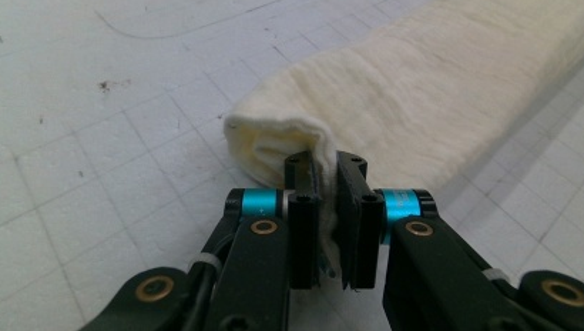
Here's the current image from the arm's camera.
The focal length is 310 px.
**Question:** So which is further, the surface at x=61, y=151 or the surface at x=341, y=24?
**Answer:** surface at x=341, y=24

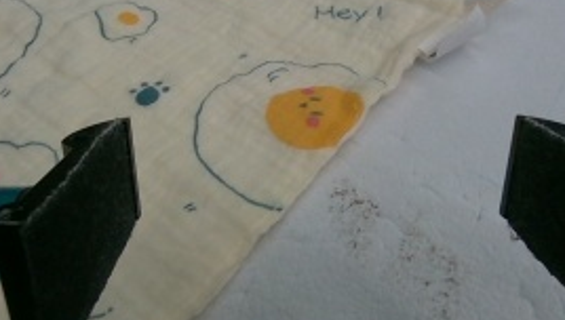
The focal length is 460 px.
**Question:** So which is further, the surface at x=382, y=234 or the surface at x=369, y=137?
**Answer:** surface at x=369, y=137

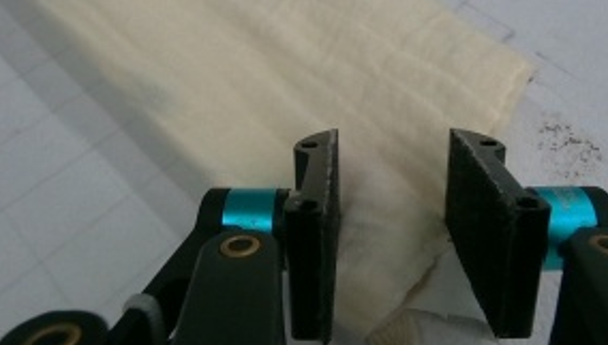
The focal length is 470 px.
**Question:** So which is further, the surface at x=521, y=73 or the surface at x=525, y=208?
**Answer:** surface at x=521, y=73

